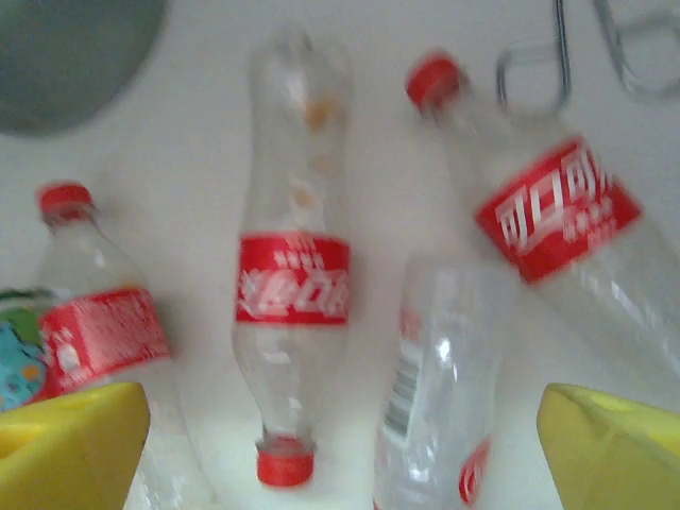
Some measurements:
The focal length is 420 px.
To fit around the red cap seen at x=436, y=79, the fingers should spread 1 in.
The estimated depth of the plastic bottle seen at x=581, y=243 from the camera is 7 in.
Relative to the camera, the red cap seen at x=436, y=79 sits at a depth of 8 in.
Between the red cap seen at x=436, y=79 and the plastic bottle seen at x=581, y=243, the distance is 4 in.
